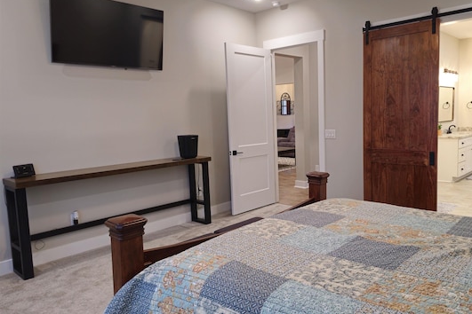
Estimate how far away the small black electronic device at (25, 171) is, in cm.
312.1
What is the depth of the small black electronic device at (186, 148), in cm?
425.0
